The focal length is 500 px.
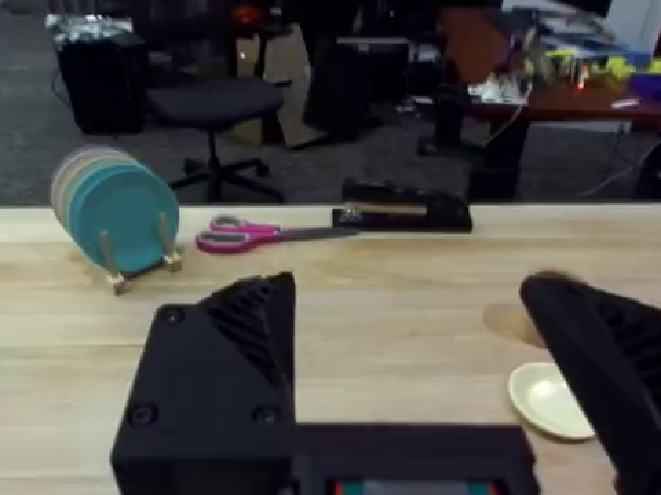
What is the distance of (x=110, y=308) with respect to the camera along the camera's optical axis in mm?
514

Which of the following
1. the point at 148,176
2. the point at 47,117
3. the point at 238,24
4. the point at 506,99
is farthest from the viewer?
the point at 47,117

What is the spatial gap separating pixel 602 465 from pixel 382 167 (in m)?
2.507

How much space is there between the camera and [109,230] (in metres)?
0.515

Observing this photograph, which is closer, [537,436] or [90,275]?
[537,436]

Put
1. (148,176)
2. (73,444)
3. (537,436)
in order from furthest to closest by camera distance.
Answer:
(148,176) → (537,436) → (73,444)

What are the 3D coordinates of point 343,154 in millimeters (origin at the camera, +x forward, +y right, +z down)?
(2955, 73, -544)

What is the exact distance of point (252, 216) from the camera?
0.680m

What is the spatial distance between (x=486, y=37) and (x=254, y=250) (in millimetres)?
1891

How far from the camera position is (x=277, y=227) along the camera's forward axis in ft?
2.103

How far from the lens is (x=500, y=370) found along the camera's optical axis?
47.7 centimetres

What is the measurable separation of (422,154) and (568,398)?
2645 mm

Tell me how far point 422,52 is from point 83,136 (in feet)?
7.665

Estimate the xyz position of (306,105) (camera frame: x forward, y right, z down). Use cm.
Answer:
(292.3, -14.3, -82.9)

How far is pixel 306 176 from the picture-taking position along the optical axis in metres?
2.699

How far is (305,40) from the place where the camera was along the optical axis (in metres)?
3.107

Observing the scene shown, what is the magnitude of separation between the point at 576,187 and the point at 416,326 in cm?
246.0

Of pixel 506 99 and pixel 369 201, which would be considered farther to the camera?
pixel 506 99

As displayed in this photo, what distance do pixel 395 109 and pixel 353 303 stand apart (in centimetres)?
328.8

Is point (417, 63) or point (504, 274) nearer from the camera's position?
point (504, 274)

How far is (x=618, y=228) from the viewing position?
696 mm

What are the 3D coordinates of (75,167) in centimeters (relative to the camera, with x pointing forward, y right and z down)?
(52.8, -27.8, -8.8)

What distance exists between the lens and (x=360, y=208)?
655 millimetres
